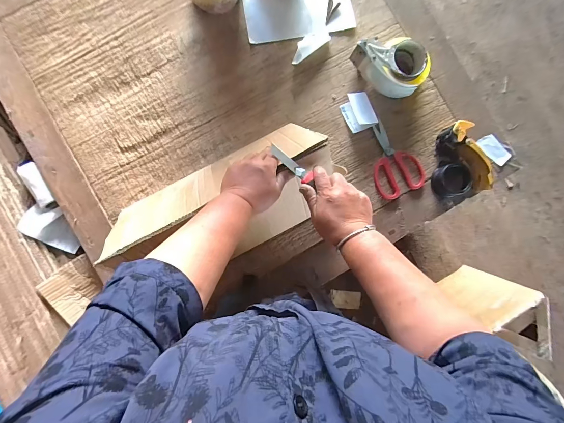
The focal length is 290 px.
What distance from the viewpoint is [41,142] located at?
64.9cm

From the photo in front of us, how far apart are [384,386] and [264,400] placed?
0.271 ft

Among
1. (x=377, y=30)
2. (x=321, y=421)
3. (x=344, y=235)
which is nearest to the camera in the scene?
(x=321, y=421)

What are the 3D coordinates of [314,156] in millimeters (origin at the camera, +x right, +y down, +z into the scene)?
(55, -93, 487)

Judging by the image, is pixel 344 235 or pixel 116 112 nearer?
pixel 344 235

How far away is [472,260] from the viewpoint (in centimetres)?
133.1

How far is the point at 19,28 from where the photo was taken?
0.640 m

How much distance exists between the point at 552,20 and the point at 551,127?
1.562 feet

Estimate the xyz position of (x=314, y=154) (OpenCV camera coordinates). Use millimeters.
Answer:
(55, -96, 484)

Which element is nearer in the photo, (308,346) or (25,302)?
(308,346)

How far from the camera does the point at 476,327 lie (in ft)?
1.062

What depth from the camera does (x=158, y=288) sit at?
11.40 inches

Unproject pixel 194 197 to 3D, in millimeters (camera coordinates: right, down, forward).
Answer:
(-159, -25, 517)

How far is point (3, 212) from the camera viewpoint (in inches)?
24.53

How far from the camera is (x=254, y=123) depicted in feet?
2.193

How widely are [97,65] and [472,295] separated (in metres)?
1.353

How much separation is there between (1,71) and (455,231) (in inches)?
64.47

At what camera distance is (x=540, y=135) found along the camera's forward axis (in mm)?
1297

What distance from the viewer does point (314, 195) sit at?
0.454m

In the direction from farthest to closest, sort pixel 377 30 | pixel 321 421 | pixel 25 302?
1. pixel 377 30
2. pixel 25 302
3. pixel 321 421

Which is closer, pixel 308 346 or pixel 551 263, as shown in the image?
pixel 308 346

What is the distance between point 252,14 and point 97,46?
361mm

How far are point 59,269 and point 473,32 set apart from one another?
1.810 m
